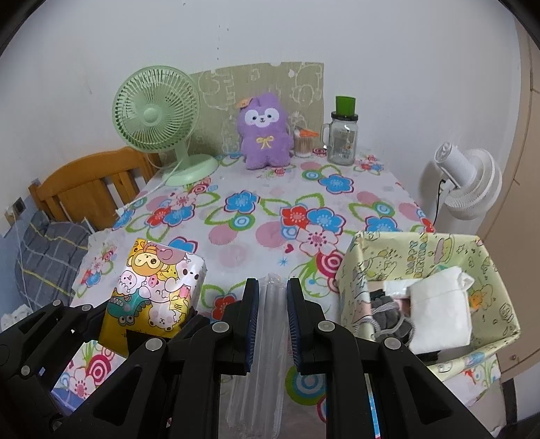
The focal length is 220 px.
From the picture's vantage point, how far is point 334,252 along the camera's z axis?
0.33 m

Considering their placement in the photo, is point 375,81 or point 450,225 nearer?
point 375,81

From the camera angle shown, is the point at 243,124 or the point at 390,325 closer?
the point at 390,325

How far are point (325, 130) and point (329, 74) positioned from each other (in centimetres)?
19.0

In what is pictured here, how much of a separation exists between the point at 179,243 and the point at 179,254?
0.900 ft

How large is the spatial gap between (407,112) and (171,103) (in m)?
0.73

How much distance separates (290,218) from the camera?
0.40 meters

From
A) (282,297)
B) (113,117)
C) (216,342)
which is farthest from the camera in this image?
(113,117)

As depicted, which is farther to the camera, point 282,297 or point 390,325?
point 390,325

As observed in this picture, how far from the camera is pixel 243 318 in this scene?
0.08 meters

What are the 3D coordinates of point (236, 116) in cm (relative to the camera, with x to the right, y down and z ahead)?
(-10.4, -32.4, 61.6)

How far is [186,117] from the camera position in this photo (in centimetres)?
42.3

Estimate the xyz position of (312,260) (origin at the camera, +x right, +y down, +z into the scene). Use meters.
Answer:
(0.065, 0.061, 0.320)

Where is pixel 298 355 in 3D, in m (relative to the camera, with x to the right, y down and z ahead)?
(0.010, 0.049, 0.066)

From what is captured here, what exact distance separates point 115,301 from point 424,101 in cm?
90.6

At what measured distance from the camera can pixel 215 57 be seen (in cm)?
49.2

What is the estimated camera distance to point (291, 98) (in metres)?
0.58

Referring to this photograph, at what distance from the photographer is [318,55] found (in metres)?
0.49

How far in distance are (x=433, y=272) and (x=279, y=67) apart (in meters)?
0.63

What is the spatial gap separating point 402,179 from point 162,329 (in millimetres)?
902

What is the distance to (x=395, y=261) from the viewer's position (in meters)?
0.23

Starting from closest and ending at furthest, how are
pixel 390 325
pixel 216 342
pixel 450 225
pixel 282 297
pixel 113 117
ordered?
1. pixel 216 342
2. pixel 282 297
3. pixel 390 325
4. pixel 113 117
5. pixel 450 225

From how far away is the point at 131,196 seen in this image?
73.8 centimetres
